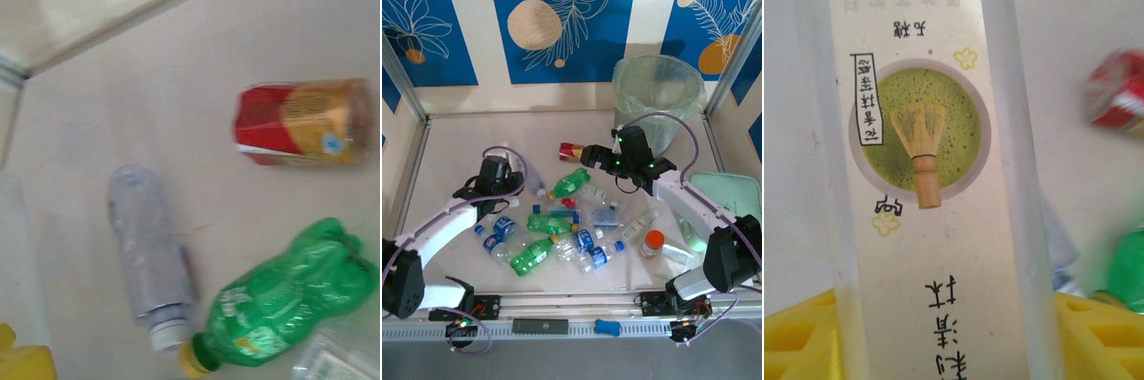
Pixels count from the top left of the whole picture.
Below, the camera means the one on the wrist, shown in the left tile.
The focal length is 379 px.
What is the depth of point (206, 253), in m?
0.352
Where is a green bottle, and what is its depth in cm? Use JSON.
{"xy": [289, 295], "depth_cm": 23.3}
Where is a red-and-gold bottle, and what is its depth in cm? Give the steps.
Pixel: (300, 121)
Edge pixels: (328, 81), (330, 164)
Size in the image = √((330 - 328)² + (164 - 81)²) = 83 px
Physical size ≈ 5.6 cm
Depth = focal length · physical size / size in the image = 379 · 5.6 / 83 = 25.6 cm
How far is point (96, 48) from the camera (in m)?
0.551
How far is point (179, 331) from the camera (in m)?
0.308
